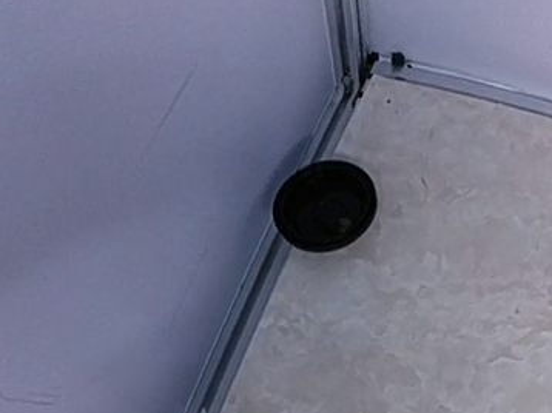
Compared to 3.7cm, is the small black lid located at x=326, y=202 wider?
Yes

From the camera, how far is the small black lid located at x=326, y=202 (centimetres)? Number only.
48.4

